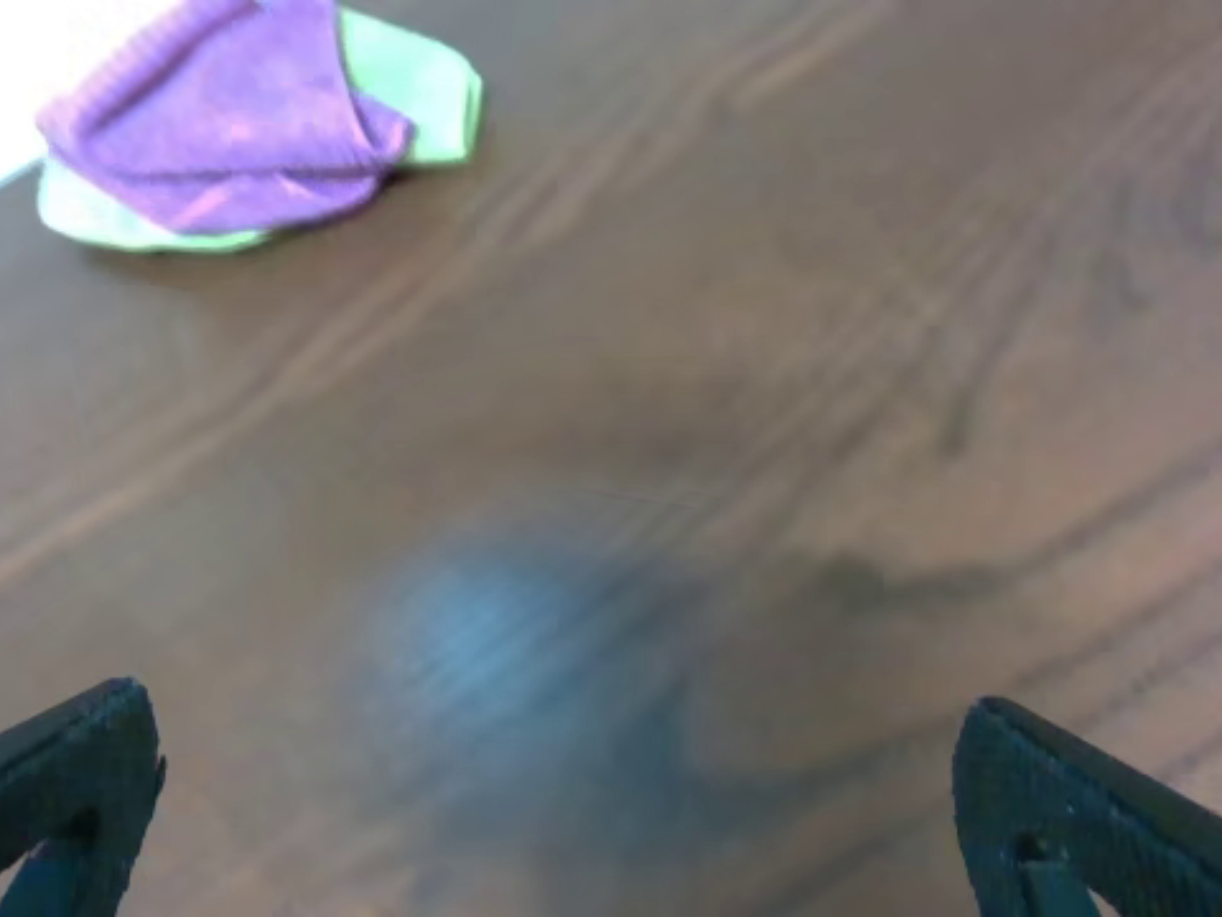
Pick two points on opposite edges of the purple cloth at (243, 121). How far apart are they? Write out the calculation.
True span ≈ 11.6 cm
Opposite edges: (121, 198), (339, 61)
Apparent span = sqrt((339 - 121)^2 + (198 - 61)^2) = 257 px
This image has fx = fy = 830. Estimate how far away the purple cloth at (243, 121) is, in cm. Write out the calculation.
Distance from the camera = focal length * true span / apparent span = 830 * 11.6 / 257 = 37.5 cm
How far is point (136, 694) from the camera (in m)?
0.09
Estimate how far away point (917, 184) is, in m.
0.30
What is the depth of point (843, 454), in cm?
24.0
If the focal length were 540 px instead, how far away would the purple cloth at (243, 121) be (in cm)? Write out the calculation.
Distance from the camera = focal length * true span / apparent span = 540 * 11.6 / 257 = 24.4 cm
